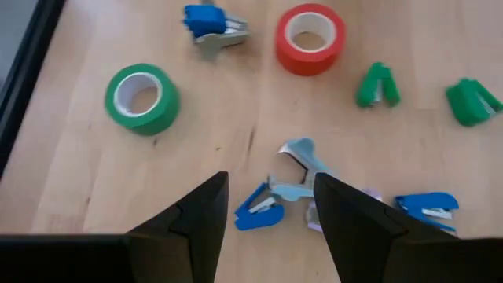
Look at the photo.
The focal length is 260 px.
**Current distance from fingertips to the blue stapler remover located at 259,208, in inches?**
3.6

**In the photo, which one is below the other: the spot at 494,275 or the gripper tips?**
the spot at 494,275

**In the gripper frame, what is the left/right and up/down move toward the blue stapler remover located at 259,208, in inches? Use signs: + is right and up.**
(-0.1, -2.4)

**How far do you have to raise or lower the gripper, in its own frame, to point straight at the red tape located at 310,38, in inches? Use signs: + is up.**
2.4

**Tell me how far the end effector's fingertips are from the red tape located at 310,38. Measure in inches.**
7.5

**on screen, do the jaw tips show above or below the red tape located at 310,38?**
below

